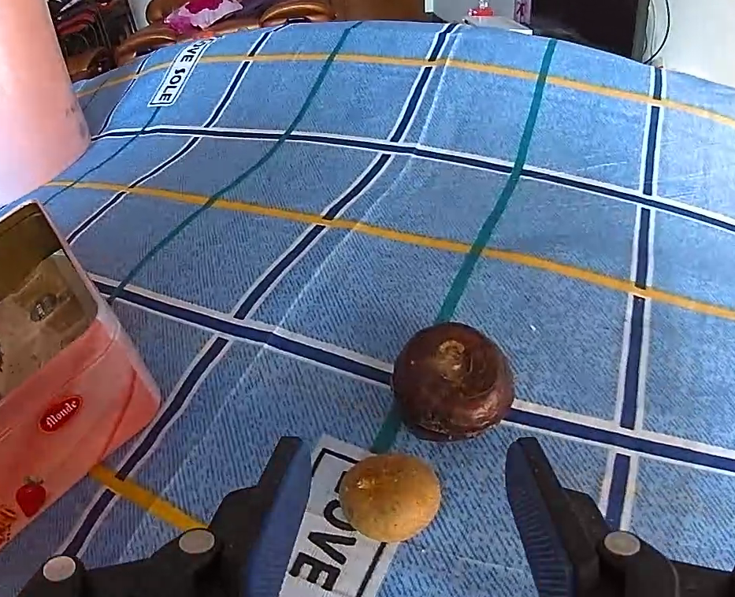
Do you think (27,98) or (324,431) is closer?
(324,431)

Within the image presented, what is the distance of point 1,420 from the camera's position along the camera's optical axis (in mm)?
116

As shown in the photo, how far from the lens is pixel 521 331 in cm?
18.3

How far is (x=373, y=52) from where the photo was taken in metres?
0.327

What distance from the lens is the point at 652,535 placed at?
11.5cm

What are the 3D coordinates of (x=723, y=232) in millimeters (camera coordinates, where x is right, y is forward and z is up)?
(199, 218, 40)

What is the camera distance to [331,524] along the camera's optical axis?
13.3 centimetres

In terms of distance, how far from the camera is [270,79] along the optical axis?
347 mm

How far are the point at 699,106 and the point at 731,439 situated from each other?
227 mm

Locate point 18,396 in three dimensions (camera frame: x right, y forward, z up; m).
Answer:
(-0.109, 0.120, -0.028)

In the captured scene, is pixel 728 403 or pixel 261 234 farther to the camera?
pixel 261 234

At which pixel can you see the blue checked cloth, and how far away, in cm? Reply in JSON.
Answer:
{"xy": [556, 191], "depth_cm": 25.1}

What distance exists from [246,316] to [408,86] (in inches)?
7.98

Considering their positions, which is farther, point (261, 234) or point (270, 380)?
point (261, 234)

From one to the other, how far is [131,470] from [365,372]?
9.3 centimetres

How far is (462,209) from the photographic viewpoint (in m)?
0.244

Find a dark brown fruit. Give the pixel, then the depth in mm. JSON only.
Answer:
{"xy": [451, 380], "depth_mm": 144}

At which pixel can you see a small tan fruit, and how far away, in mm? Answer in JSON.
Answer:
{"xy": [391, 496], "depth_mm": 119}

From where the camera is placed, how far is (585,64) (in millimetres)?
276

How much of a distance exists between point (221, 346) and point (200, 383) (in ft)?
0.064
